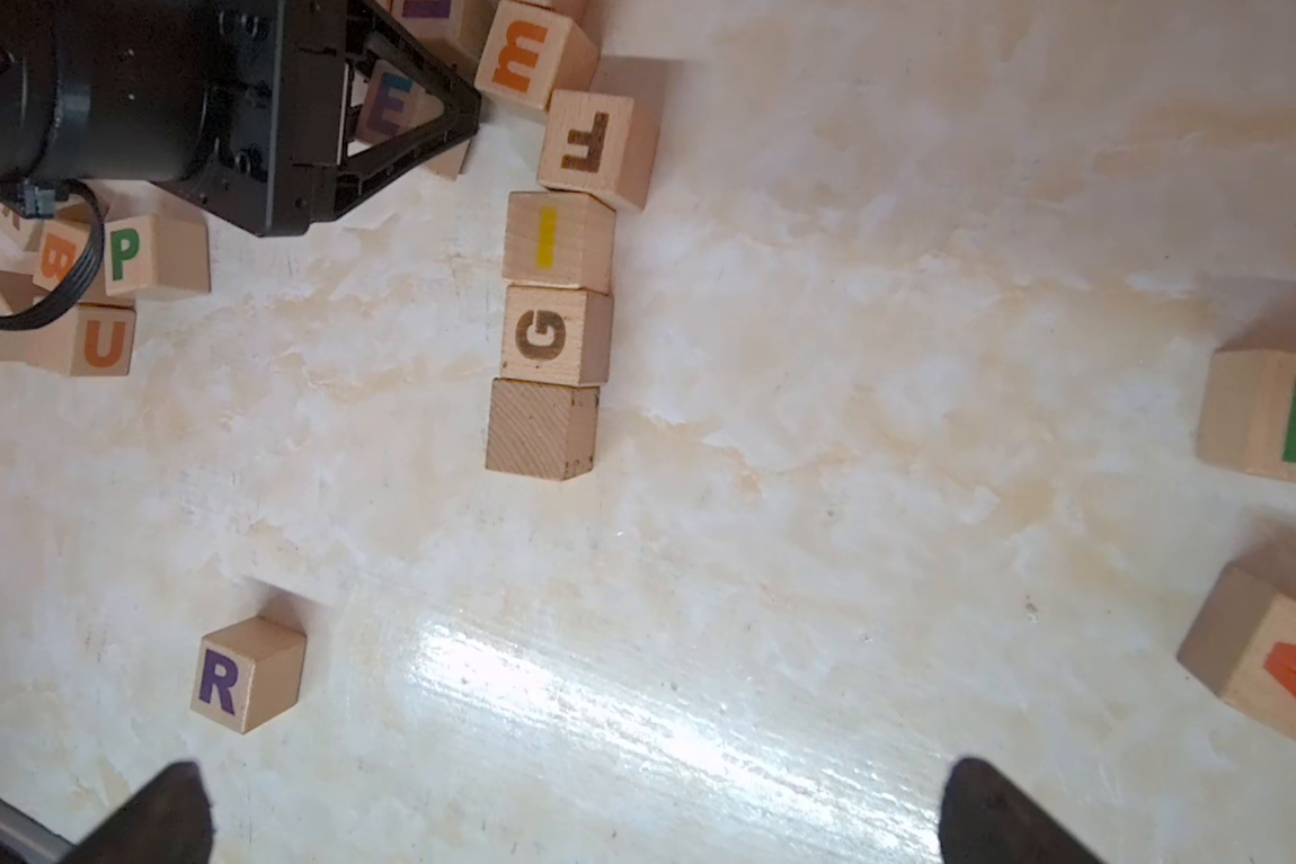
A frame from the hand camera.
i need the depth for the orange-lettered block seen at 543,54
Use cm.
25.3
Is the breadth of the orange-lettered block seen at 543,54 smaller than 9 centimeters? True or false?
true
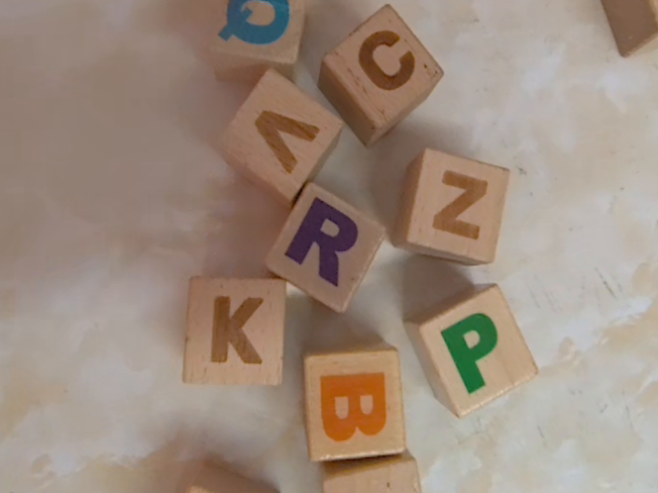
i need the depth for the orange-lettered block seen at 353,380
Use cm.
20.3
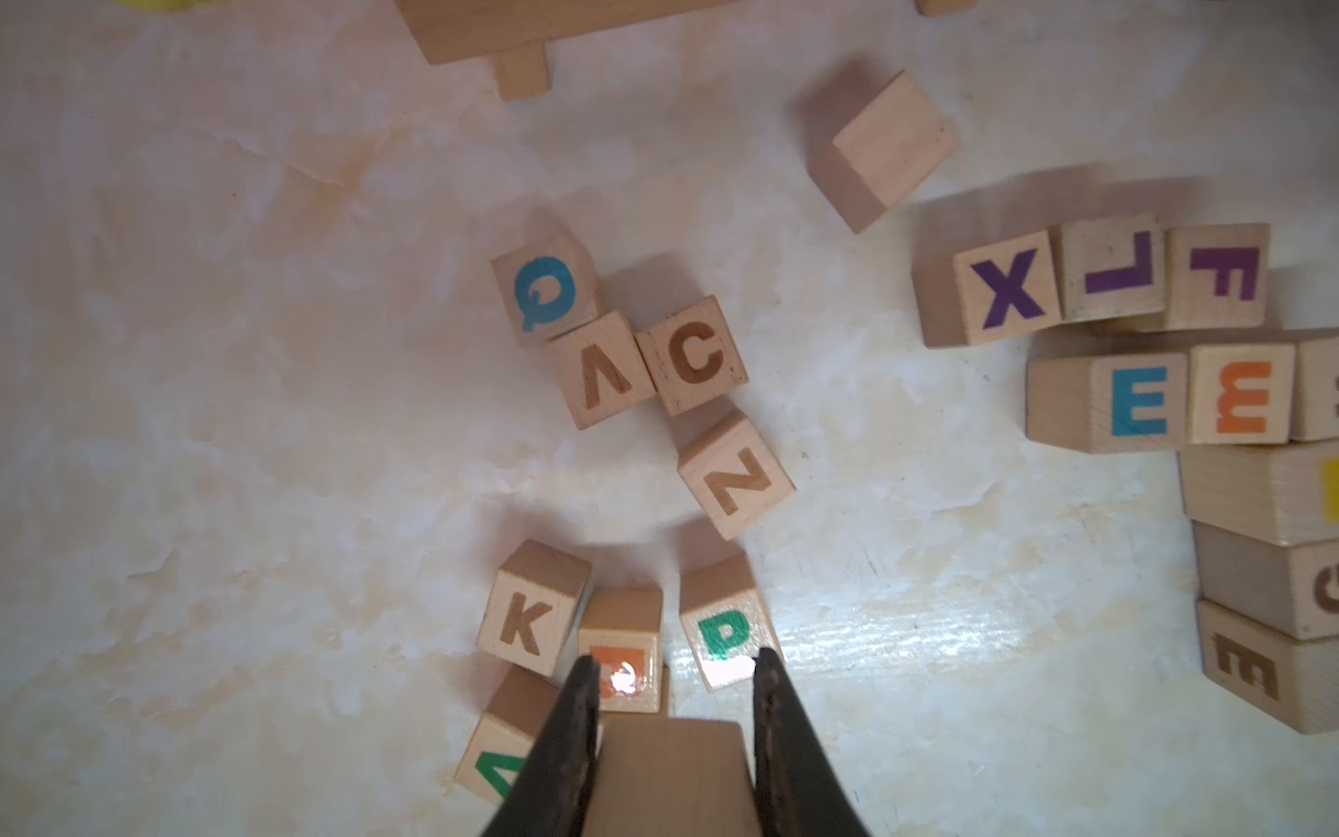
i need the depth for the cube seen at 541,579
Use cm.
16.8
